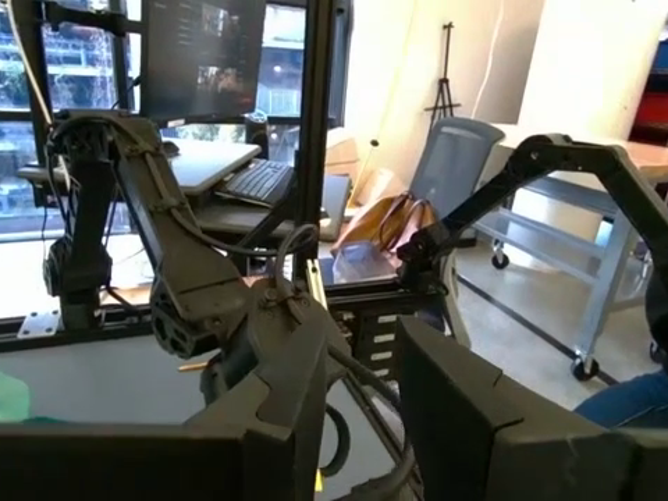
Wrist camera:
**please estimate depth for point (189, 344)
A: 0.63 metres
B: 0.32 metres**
B

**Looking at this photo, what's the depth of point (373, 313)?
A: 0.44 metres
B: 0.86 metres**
B

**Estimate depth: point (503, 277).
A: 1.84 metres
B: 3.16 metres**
B

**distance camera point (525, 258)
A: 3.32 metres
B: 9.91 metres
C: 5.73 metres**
A

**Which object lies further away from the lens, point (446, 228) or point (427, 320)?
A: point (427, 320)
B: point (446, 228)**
A

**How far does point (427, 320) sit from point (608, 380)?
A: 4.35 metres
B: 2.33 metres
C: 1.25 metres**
C

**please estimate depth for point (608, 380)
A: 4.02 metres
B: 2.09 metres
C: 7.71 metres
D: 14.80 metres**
B

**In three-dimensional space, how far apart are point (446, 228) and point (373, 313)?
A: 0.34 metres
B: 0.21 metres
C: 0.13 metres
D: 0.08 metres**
B

